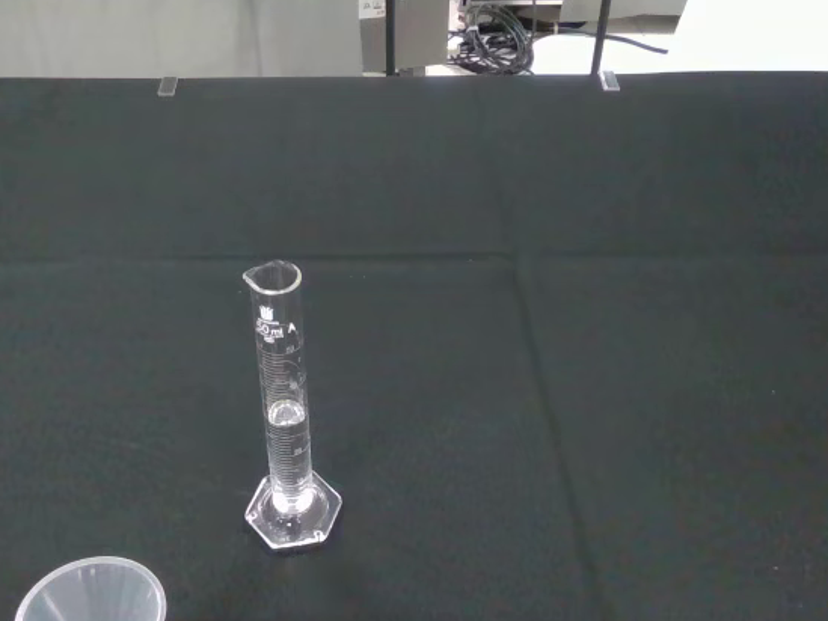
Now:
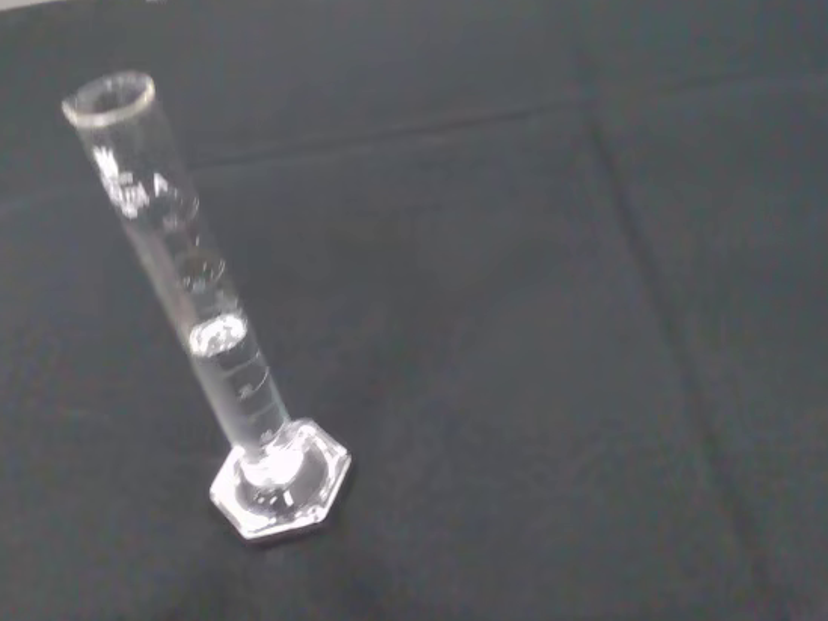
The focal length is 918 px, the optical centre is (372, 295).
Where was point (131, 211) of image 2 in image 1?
[270, 339]
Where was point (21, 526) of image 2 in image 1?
[102, 526]
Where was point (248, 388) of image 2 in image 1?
[300, 448]
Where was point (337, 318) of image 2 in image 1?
[327, 397]
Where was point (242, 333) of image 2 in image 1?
[304, 415]
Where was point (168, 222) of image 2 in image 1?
[289, 349]
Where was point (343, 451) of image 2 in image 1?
[336, 495]
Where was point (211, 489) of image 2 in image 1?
[246, 512]
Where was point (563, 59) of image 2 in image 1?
[490, 216]
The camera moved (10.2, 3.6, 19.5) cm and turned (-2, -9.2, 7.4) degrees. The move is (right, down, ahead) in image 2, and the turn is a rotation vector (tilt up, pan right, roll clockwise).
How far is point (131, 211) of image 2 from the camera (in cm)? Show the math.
Same point in image 1: (270, 339)
Lens distortion: small
Without the rotation = (270, 339) rotated by (2, 9.2, -7.4) degrees = (422, 310)
Parallax in x = 422 - 131 = 291 px
Pixels from centre = 422 - 372 = 50 px
Depth = (focal length × move right - pixels from centre × move ahead) / parallax = (918 × 10.2 - 50 × 19.5) / 291 = (9363.6 - 975) / 291 = 8388.6 / 291 = 28.8 cm
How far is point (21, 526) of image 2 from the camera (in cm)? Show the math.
Same point in image 1: (102, 526)
Lens distortion: small
Without the rotation = (102, 526) rotated by (2, 9.2, -7.4) degrees = (286, 508)
Parallax in x = 286 - 21 = 265 px
Pixels from centre = 286 - 372 = -86 px
Depth = (focal length × move right - pixels from centre × move ahead) / parallax = (918 × 10.2 - (-86) × 19.5) / 265 = (9363.6 - (-1677)) / 265 = 11040.6 / 265 = 41.7 cm
